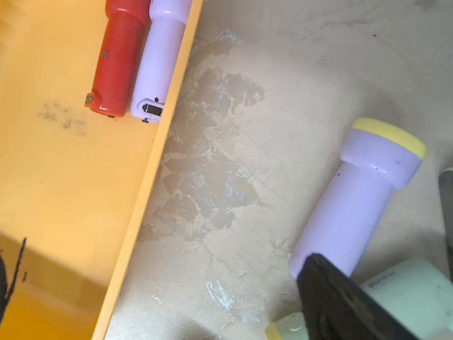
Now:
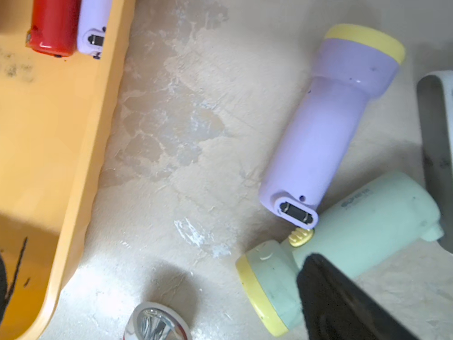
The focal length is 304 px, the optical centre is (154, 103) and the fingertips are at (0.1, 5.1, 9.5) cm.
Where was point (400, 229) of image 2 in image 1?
[426, 316]
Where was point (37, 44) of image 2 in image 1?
[96, 106]
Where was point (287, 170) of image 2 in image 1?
[317, 244]
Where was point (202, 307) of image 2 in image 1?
out of view
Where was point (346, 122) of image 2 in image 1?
[373, 206]
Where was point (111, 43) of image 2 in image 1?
[167, 116]
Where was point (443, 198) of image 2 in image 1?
out of view
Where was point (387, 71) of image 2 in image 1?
[410, 166]
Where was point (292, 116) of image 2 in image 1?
[323, 194]
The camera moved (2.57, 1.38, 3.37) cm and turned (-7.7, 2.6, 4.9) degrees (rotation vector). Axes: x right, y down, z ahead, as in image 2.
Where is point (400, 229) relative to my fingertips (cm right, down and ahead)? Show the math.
Same point in image 1: (426, 316)
Lens distortion: small
With the camera's turn undone = (426, 316) rotated by (7.7, -2.6, -4.9) degrees = (397, 234)
Disparity in y = 234 - 229 = 5 px, too small to triangulate
Depth ≈ 17.7 cm
Right of the camera ≈ 14.4 cm
Down from the camera ≈ 6.9 cm
From the fingertips = (right, down, depth) - fingertips = (14.4, 6.9, 17.7) - (0.1, 5.1, 9.5) = (14.3, 1.8, 8.2) cm
Between the fingers? no
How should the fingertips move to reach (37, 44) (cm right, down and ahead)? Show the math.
Same point in image 1: (96, 106)
Lens distortion: small
With the camera's turn undone = (96, 106) rotated by (7.7, -2.6, -4.9) degrees = (80, 70)
Disparity in x = 80 - 37 = 43 px
Pixels from centre = 80 - 154 = -74 px
Depth = (focal length * move right - pixels from centre * move ahead) / disparity = (304 * 2.57 - (-74) * 3.37) / 43 = (781.28 - (-249.38)) / 43 = 1030.66 / 43 = 24.0 cm
Right of the camera ≈ -9.3 cm
Down from the camera ≈ -4.3 cm
From the fingertips = (right, down, depth) - fingertips = (-9.3, -4.3, 24.0) - (0.1, 5.1, 9.5) = (-9.4, -9.4, 14.5) cm
Between the fingers? no
